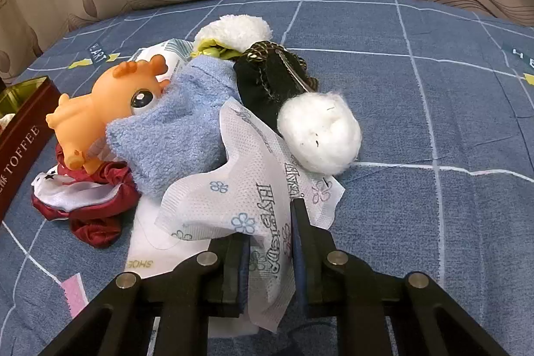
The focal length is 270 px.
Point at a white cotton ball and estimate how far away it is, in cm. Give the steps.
Location: (319, 131)
Edge pixels: (300, 94), (343, 171)
Apparent span = √((343 - 300)² + (171 - 94)²) = 88 px
Physical span ≈ 4.7 cm
Distance from the camera = focal length × physical span / apparent span = 270 × 4.7 / 88 = 14.4 cm
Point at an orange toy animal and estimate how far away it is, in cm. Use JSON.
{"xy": [104, 105], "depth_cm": 12.4}
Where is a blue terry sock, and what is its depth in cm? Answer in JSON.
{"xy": [182, 122], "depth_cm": 13.5}
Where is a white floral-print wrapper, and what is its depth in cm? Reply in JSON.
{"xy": [247, 192], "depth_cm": 9.9}
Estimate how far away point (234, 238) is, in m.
0.088
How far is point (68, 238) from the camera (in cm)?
13.3
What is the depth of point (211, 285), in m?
0.068
